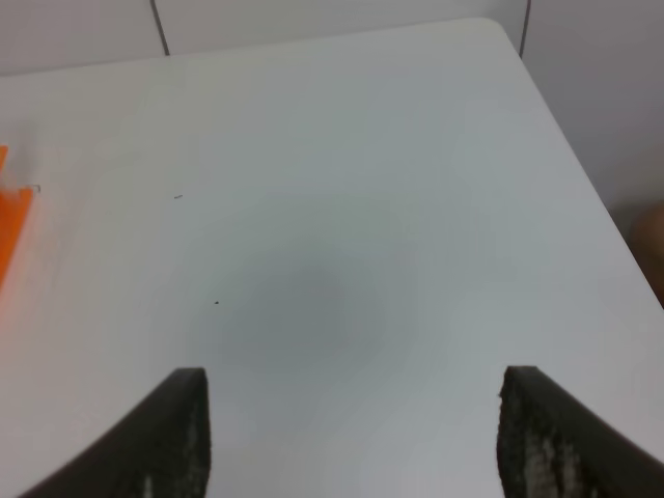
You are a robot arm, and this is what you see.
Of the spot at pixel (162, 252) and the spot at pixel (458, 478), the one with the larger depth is the spot at pixel (162, 252).
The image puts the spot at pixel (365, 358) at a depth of 16.5 inches.
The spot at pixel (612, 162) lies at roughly 34.9 inches from the camera.
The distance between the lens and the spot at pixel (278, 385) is 16.1 inches.
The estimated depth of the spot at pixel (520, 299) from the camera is 17.5 inches.
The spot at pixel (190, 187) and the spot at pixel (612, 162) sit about 24.3 inches from each other.
